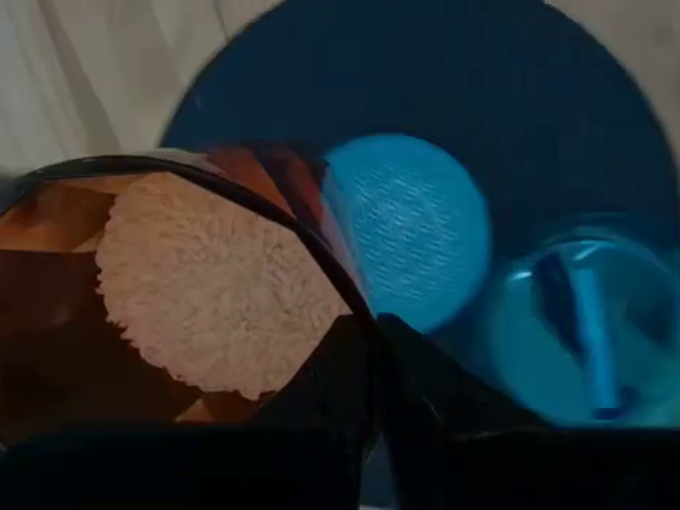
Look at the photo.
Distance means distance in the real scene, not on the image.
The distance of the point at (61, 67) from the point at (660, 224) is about 46.2cm.
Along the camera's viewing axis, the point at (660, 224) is 29.3cm out.
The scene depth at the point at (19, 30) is 38.1cm.
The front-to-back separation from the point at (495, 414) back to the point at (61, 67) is 31.2cm.
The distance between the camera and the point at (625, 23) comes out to 30.0cm.
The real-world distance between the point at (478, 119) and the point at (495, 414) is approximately 28.6cm.
